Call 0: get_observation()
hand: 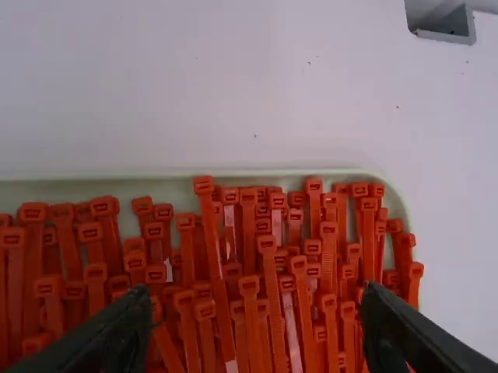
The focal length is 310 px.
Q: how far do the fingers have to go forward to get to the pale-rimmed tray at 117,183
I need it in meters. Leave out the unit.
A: 0.060
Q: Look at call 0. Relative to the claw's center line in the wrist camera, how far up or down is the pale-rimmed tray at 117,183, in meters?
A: up by 0.012
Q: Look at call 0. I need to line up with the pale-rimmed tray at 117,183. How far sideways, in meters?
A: left by 0.066
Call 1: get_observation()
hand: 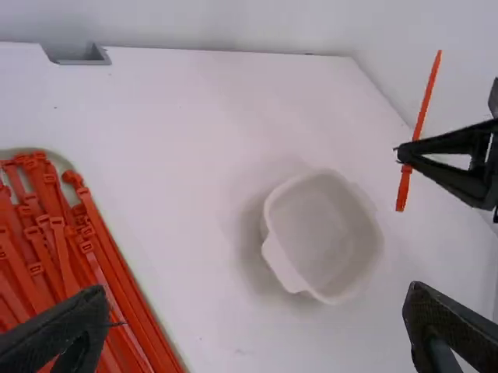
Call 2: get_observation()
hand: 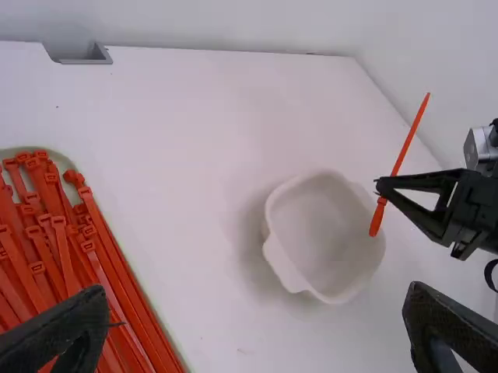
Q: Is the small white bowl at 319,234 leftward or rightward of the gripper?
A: right
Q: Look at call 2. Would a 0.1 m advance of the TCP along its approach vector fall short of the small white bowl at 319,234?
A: yes
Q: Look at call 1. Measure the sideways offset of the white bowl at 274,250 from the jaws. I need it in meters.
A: right by 0.018
